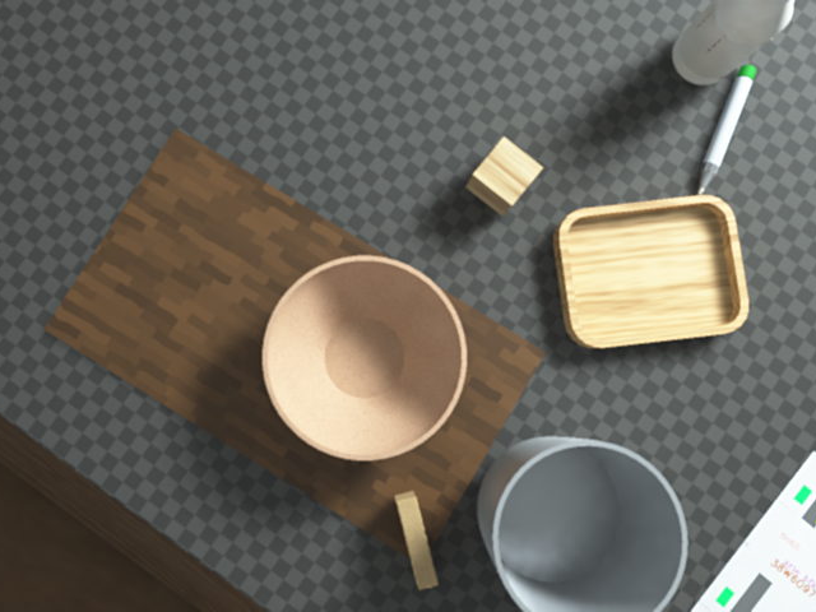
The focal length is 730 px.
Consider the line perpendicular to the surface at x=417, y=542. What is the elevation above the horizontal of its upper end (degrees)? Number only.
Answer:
90
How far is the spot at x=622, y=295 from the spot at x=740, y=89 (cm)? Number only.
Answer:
21.6
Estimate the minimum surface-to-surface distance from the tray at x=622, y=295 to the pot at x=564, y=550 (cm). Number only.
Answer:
8.2
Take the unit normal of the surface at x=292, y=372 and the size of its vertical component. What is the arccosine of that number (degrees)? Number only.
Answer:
47
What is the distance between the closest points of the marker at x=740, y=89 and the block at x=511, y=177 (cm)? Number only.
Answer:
14.9
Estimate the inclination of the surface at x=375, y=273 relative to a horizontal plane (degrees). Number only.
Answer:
57
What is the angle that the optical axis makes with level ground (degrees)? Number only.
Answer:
83
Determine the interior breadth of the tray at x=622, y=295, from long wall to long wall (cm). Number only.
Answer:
10.9
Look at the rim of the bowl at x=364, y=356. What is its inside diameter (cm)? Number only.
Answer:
15.8
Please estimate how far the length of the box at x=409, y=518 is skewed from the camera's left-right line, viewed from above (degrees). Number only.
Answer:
75
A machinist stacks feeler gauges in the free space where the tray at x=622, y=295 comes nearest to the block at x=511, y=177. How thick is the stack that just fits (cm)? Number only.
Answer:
4.4
